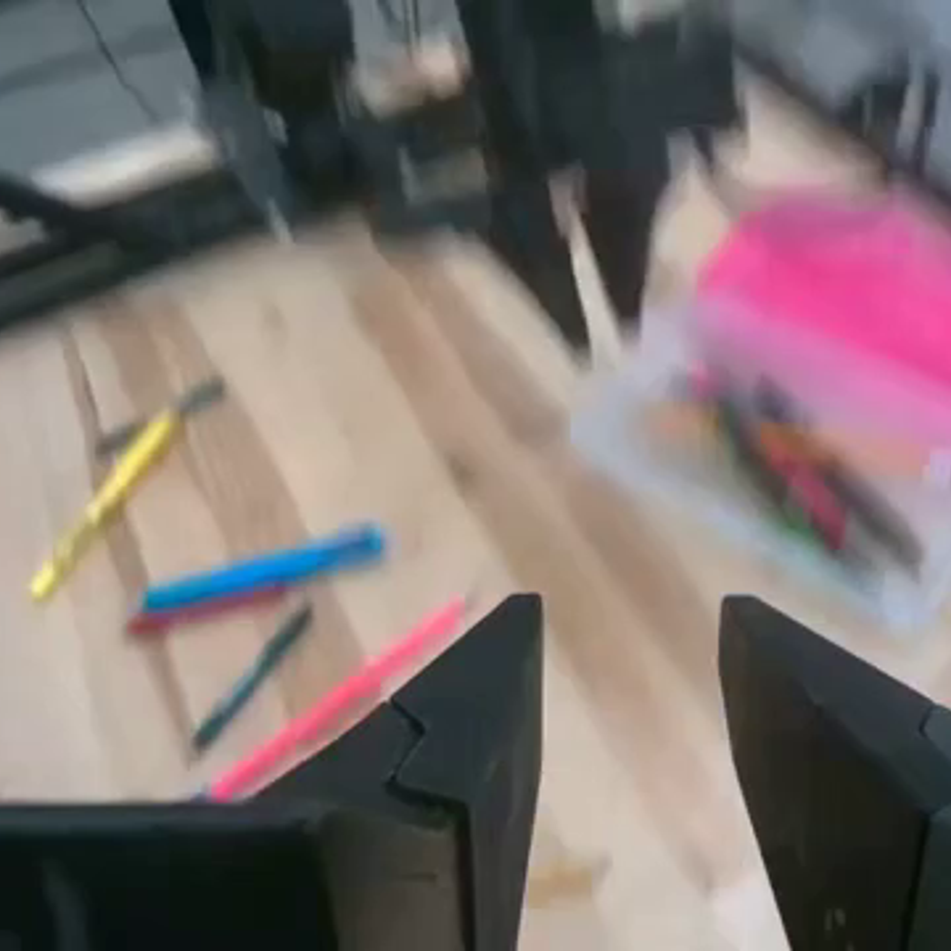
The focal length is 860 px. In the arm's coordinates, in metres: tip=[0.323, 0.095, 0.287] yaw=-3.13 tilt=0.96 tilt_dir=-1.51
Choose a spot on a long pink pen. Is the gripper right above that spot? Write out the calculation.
Long pink pen: at (357, 682)
Where the gripper would land: (620, 931)
Error right in the picture ≈ -0.129 m
Error up in the picture ≈ 0.113 m
Picture right, in the arm's axes = (cos(yaw), sin(yaw)) = (cos(-3.13), sin(-3.13)) = (-1.000, -0.012)
Picture up, in the arm's axes = (-sin(yaw), cos(yaw)) = (0.012, -1.000)
Move = error right * picture right + error up * picture up = -0.129 * (-1.000, -0.012) + 0.113 * (0.012, -1.000) = (0.130, -0.111) m
Goal = tip + move = (0.323, 0.095) + (0.130, -0.111) = (0.453, -0.016) m
Length of the move = sqrt(0.130^2 + (-0.111)^2) = 0.171 m
Lined up (within 0.02 m)? 0.171 >= 0.02, so no
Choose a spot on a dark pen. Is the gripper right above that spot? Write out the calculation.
Dark pen: at (281, 643)
Where the gripper would land: (620, 931)
Error right in the picture ≈ -0.173 m
Error up in the picture ≈ 0.136 m
Picture right, in the arm's axes = (cos(yaw), sin(yaw)) = (cos(-3.13), sin(-3.13)) = (-1.000, -0.012)
Picture up, in the arm's axes = (-sin(yaw), cos(yaw)) = (0.012, -1.000)
Move = error right * picture right + error up * picture up = -0.173 * (-1.000, -0.012) + 0.136 * (0.012, -1.000) = (0.175, -0.134) m
Goal = tip + move = (0.323, 0.095) + (0.175, -0.134) = (0.498, -0.039) m
Length of the move = sqrt(0.175^2 + (-0.134)^2) = 0.220 m
Lined up (within 0.02 m)? 0.220 >= 0.02, so no
